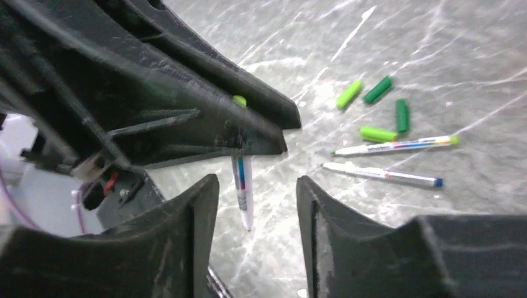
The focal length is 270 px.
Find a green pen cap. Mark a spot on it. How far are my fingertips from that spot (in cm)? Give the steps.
Where the fingertips would meet: at (257, 181), depth ~ 14.9 cm
Green pen cap: at (374, 135), depth ~ 32.2 cm
Forward = object depth - fingertip depth = 32.2 - 14.9 = 17.3 cm
Right of the fingertips ~ 13.3 cm
Down from the fingertips ~ -3.4 cm
Distance = sqrt(forward**2 + right**2 + down**2) = sqrt(17.3**2 + 13.3**2 + (-3.4)**2) = 22.1 cm
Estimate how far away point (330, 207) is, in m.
0.093
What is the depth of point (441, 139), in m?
0.289
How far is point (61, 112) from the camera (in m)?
0.120
